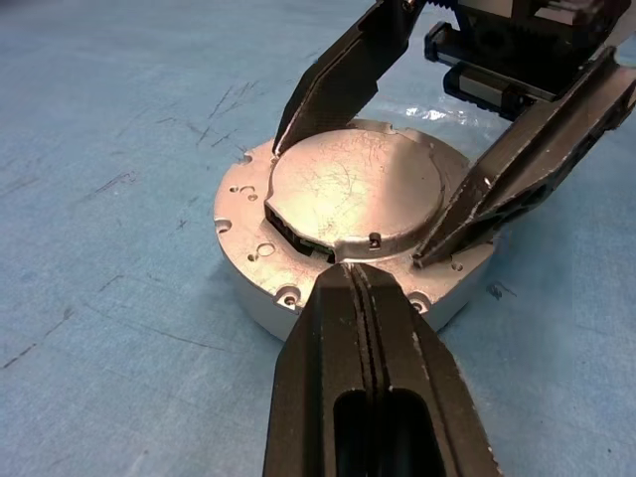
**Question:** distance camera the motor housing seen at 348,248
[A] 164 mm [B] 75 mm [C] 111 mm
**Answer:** C

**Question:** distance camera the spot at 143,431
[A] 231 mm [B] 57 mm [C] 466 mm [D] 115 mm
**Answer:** D

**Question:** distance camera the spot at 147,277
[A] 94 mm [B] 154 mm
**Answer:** B

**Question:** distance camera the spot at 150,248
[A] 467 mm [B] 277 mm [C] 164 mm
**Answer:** C

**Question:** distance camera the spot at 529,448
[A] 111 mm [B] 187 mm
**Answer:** A

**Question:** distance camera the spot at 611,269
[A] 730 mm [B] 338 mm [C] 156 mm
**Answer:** C

